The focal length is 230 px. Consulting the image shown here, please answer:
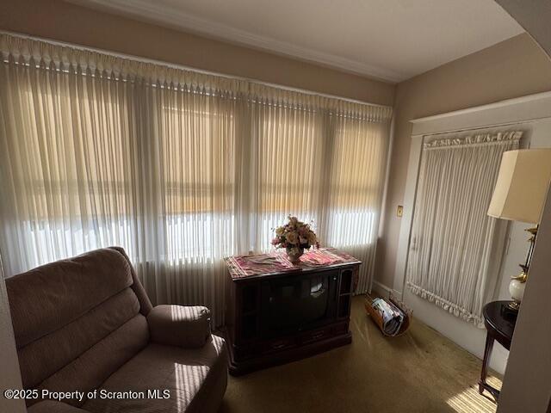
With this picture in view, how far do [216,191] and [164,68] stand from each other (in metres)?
1.11

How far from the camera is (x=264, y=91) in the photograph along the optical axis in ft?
7.45

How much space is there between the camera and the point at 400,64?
2506 mm

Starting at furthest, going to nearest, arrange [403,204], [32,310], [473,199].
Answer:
[403,204]
[473,199]
[32,310]

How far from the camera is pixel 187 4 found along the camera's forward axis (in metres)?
1.74

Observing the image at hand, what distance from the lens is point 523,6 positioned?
62 cm

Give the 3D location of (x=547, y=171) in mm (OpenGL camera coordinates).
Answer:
(1428, 183, -1207)

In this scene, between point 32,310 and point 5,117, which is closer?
point 32,310

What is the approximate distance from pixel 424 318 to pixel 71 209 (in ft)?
11.9

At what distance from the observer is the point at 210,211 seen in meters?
2.22

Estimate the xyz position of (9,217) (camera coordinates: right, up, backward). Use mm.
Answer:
(-1907, -77, -1653)

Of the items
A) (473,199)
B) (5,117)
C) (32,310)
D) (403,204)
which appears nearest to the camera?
(32,310)

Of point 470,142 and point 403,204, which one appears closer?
point 470,142

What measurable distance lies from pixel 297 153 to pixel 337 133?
57 cm

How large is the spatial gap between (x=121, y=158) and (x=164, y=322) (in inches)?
52.3

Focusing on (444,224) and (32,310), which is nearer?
(32,310)

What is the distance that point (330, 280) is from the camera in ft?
7.09

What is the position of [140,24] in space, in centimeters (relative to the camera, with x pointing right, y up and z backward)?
(-108, 146, -184)

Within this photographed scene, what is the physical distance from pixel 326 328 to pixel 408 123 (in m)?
2.51

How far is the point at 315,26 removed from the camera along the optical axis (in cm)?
193

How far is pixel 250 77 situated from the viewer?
2225 mm

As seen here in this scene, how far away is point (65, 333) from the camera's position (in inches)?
49.4

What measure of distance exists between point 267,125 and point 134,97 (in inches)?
45.7
